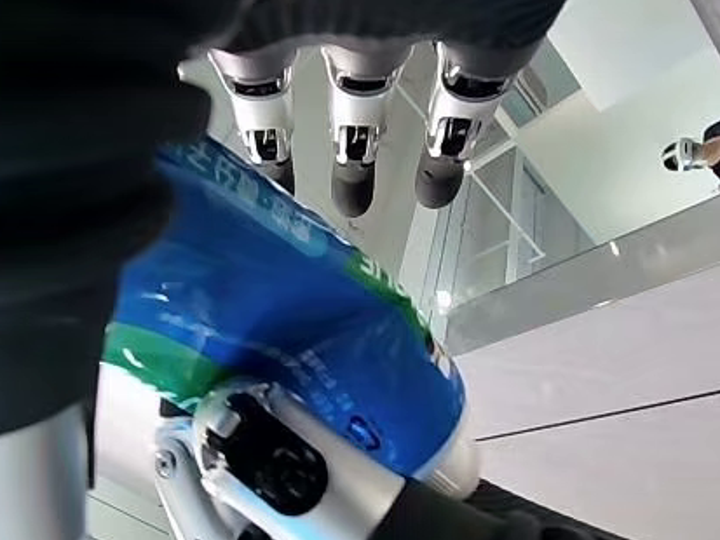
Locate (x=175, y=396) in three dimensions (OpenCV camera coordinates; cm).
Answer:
(-4.7, 3.2, 13.5)

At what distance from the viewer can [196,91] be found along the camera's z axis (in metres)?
0.06

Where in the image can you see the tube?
(286,310)

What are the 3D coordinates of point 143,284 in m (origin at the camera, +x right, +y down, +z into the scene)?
(-0.045, 0.003, 0.112)

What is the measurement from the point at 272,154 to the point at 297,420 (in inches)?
3.35

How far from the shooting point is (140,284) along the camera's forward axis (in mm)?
111

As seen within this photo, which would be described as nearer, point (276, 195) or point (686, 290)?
point (276, 195)

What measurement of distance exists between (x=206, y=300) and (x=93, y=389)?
2.14 inches

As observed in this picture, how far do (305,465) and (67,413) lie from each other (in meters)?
0.07

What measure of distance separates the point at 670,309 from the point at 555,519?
1.795 feet

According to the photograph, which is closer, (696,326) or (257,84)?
(257,84)

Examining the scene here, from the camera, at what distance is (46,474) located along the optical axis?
2.45 inches

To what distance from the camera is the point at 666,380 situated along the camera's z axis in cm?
69.8

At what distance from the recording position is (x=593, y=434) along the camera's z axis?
793mm

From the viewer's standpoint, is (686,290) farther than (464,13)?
Yes

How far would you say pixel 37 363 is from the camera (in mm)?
56

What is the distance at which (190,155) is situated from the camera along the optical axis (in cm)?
10.3

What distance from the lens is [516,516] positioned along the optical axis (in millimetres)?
131
